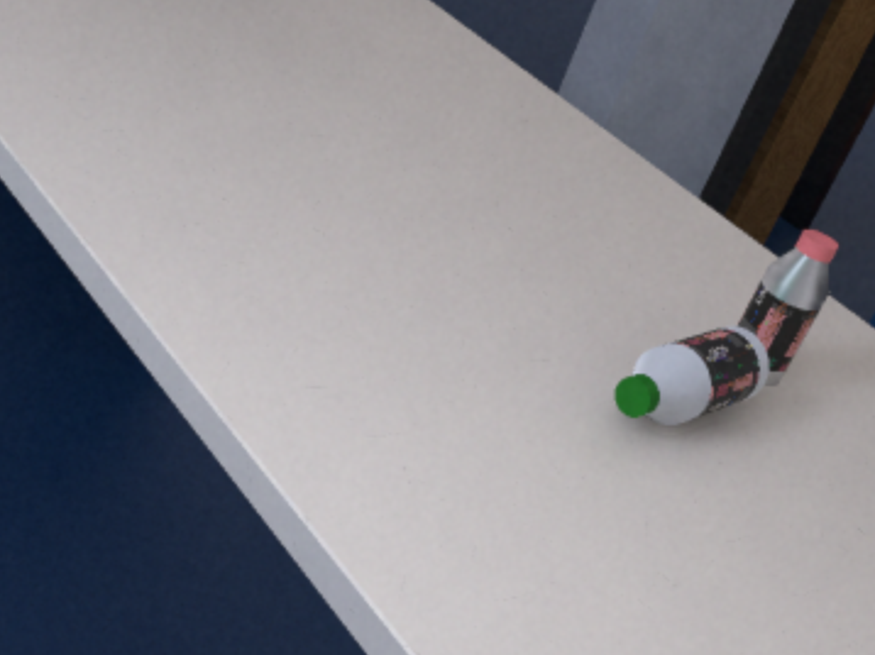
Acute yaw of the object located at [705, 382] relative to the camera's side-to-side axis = 46°
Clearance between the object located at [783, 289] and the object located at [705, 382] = 5 centimeters
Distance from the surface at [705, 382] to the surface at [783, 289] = 15 centimeters
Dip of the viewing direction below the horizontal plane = 27°
